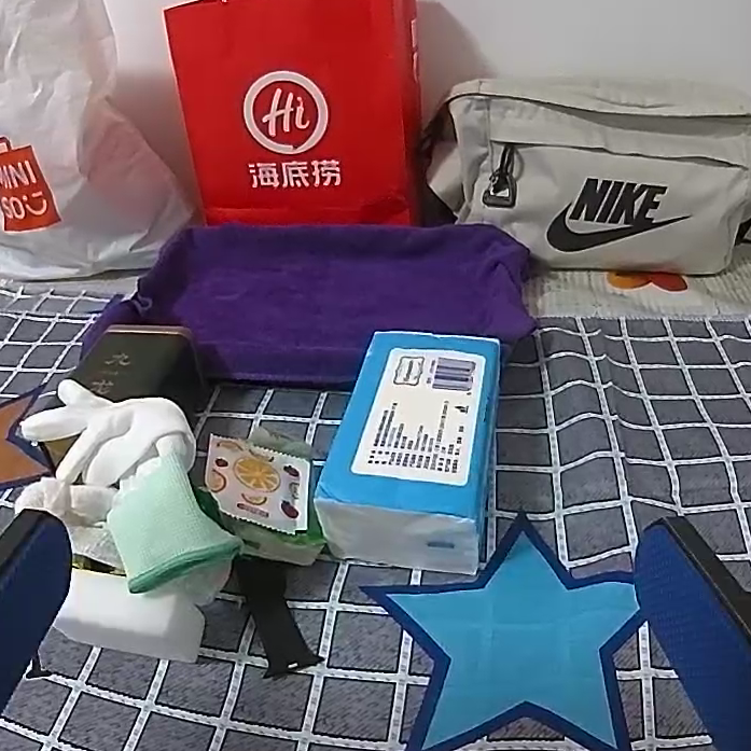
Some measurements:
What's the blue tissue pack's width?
9.2 cm

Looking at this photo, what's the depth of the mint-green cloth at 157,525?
31.0 cm

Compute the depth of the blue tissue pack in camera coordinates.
34.8 cm

